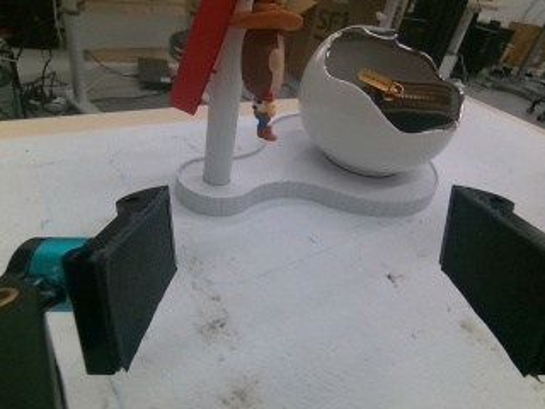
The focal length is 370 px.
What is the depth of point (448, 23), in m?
1.442
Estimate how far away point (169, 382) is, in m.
0.161
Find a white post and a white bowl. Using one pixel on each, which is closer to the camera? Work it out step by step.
White post: at (227, 84), depth ≈ 23.0 cm
White bowl: at (377, 145), depth ≈ 28.1 cm
Depths: 23.0 < 28.1
Answer: white post
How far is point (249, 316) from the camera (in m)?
0.197
